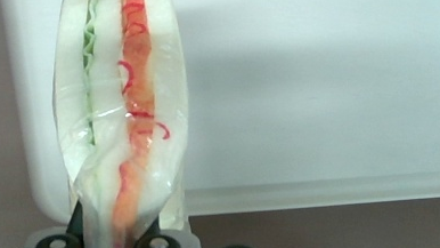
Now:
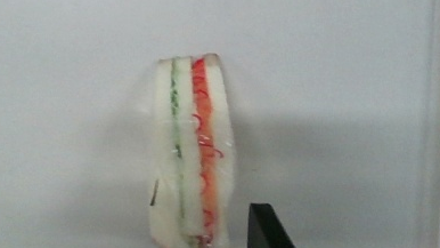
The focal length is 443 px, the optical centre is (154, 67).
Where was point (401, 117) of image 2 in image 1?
out of view
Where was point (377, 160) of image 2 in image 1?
[432, 79]
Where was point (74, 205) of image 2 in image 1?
hidden
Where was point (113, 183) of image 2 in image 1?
hidden
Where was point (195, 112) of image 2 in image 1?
moved
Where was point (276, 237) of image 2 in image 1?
on the gripper
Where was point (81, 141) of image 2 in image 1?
hidden
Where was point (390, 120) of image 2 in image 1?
out of view
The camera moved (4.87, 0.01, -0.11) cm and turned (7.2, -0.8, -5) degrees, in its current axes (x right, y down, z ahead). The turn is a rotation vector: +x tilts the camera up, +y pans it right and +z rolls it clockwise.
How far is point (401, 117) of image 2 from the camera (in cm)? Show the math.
In image 1: out of view, so can't triangulate
Depth ~ 33.9 cm
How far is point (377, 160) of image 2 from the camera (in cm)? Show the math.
In image 1: (432, 79)
Lens distortion: small
Without the rotation = (432, 79) rotated by (-7.2, 0.8, 5) degrees = (440, 161)
Shift in x = 440 - 377 = 63 px
Pixels from centre = 440 - 154 = 286 px
Depth = (focal length * move right - pixels from centre * move ahead) / shift = (443 * 4.87 - 286 * (-0.11)) / 63 = (2157.41 - (-31.46)) / 63 = 2188.87 / 63 = 34.7 cm
